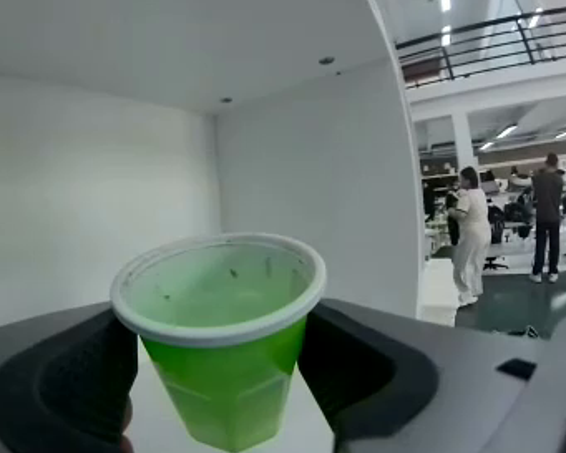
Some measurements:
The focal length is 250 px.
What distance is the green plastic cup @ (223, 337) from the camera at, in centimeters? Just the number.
6

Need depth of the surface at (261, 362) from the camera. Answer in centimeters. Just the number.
7

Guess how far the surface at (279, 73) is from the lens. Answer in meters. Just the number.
0.23

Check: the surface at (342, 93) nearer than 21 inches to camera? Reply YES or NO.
YES

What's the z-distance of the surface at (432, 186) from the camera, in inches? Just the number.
188

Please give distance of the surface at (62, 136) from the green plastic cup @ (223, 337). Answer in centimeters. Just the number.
23

